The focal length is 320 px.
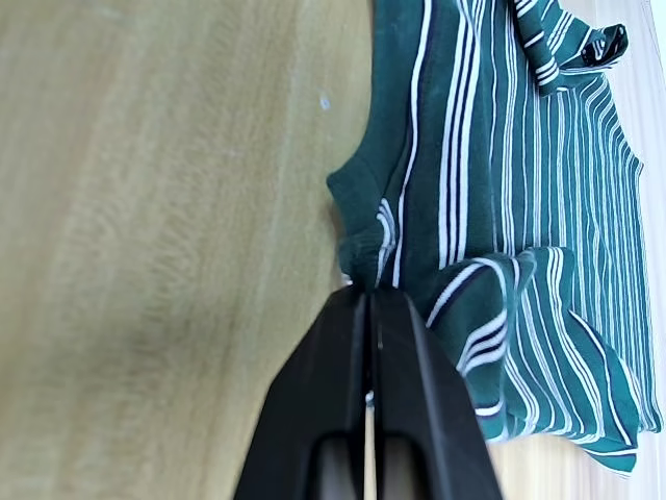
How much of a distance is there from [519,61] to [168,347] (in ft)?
0.888

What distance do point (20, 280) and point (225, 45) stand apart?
95 millimetres

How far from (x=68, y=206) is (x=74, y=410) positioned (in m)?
0.057

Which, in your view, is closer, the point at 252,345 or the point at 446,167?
the point at 252,345

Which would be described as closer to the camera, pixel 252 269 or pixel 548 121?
pixel 252 269

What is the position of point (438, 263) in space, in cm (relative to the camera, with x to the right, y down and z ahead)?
(3.9, -0.3, 12.5)

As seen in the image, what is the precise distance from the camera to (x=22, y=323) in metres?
0.083

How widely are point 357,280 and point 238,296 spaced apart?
0.039 meters

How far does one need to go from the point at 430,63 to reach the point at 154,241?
0.477ft

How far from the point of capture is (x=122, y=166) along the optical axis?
94 mm

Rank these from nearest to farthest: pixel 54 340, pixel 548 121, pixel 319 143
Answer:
pixel 54 340, pixel 319 143, pixel 548 121

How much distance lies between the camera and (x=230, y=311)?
0.335 ft

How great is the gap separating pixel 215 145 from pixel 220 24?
4.2 centimetres

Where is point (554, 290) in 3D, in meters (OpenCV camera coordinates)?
(0.138, 0.013, 0.205)

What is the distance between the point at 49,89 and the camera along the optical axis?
8.5 cm

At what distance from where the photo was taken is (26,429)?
8.2 centimetres

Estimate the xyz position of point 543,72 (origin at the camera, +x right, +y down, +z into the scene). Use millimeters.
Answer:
(146, -142, 225)

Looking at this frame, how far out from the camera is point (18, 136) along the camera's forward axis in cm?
8.3

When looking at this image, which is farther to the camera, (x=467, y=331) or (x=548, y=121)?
(x=548, y=121)

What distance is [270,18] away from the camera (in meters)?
0.118

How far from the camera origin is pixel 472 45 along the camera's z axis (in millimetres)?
170

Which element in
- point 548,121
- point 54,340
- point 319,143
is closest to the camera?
point 54,340

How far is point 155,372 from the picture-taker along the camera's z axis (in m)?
0.093
